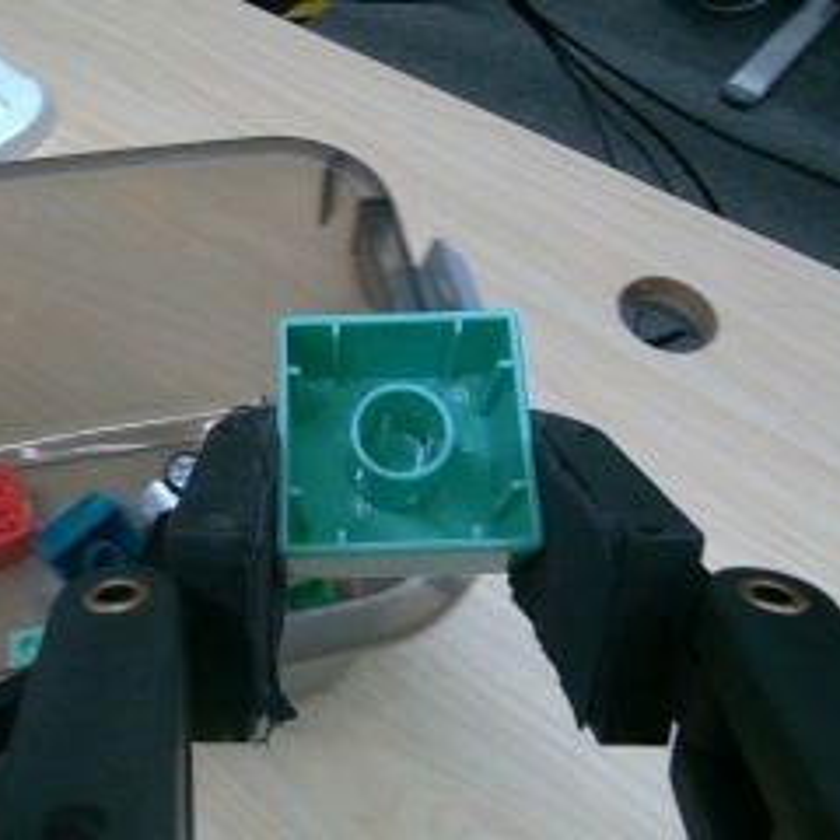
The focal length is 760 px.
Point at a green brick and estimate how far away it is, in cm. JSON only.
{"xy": [404, 439], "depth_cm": 10.9}
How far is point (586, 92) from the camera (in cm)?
150.3
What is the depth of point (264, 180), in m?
0.25
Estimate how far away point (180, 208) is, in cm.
25.5
